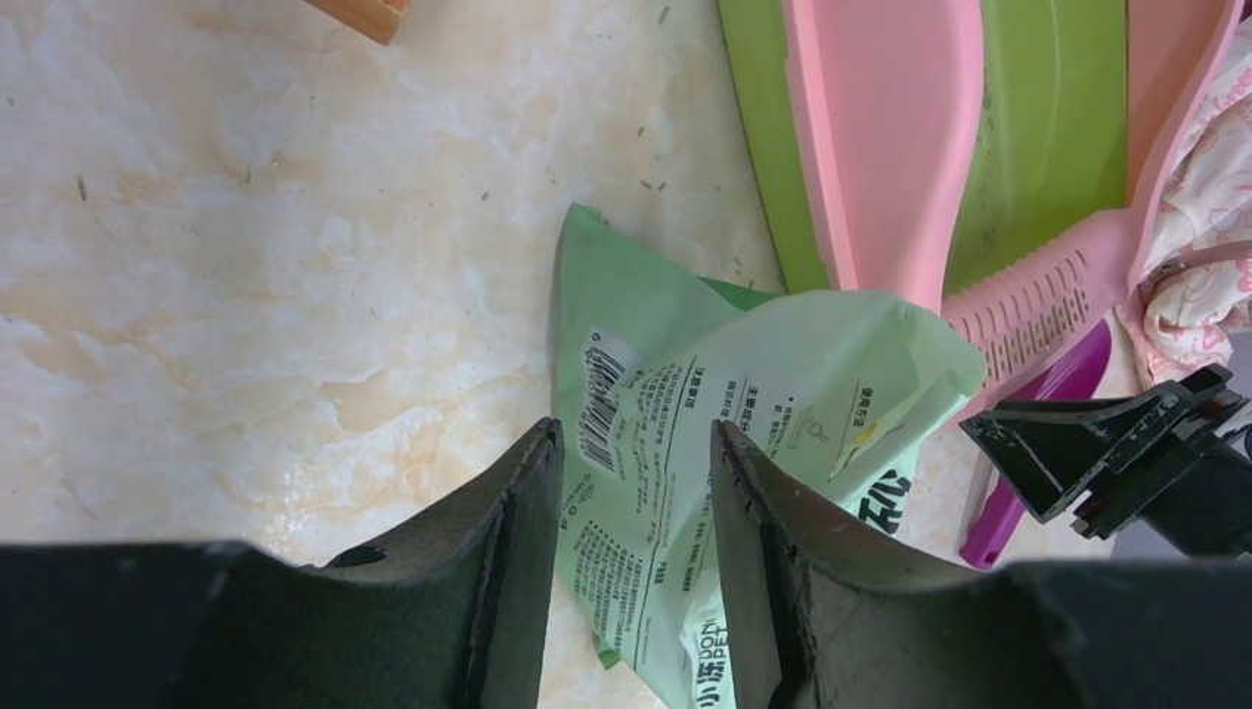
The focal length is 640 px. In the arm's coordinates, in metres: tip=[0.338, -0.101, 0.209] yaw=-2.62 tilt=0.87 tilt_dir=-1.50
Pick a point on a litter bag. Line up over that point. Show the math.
Litter bag: pixel (836, 372)
Spot straight below the gripper: (459, 353)
Gap right in the image ≈ 0.113 m
Gap up in the image ≈ 0.001 m
Image right, in the arm's axes = (cos(yaw), sin(yaw)) = (cos(-2.62), sin(-2.62)) = (-0.867, -0.498)
Image up, in the arm's axes = (-sin(yaw), cos(yaw)) = (0.498, -0.867)
Move = gap right × image right + gap up × image up = 0.113 × (-0.867, -0.498) + 0.001 × (0.498, -0.867) = (-0.097, -0.057) m
Target = tip + move = (0.338, -0.101) + (-0.097, -0.057) = (0.241, -0.158) m
Length of the move = √((-0.097)² + (-0.057)²) = 0.113 m
Lined up before the move (within 0.02 m)? 0.113 ≥ 0.02, so no
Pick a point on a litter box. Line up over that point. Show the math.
Litter box: pixel (963, 124)
Spot straight below the gripper: (459, 353)
Gap right in the image ≈ 0.182 m
Gap up in the image ≈ 0.102 m
Image right, in the arm's axes = (cos(yaw), sin(yaw)) = (cos(-2.62), sin(-2.62)) = (-0.867, -0.498)
Image up, in the arm's axes = (-sin(yaw), cos(yaw)) = (0.498, -0.867)
Move = gap right × image right + gap up × image up = 0.182 × (-0.867, -0.498) + 0.102 × (0.498, -0.867) = (-0.107, -0.179) m
Target = tip + move = (0.338, -0.101) + (-0.107, -0.179) = (0.231, -0.280) m
Length of the move = √((-0.107)² + (-0.179)²) = 0.209 m
Lined up before the move (within 0.02 m)? 0.209 ≥ 0.02, so no
